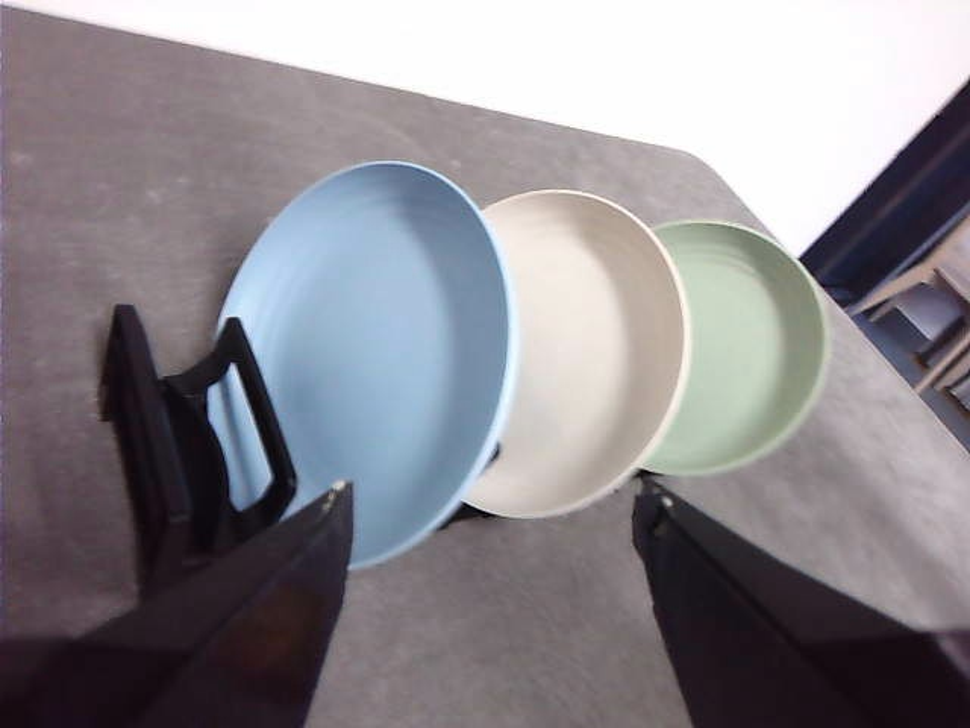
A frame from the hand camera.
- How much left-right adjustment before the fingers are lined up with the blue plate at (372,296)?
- Left by 0.069 m.
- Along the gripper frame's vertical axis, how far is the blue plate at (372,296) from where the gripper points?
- Down by 0.026 m.
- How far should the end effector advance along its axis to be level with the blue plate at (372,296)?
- 0.262 m.
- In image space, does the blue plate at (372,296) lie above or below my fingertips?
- Above.
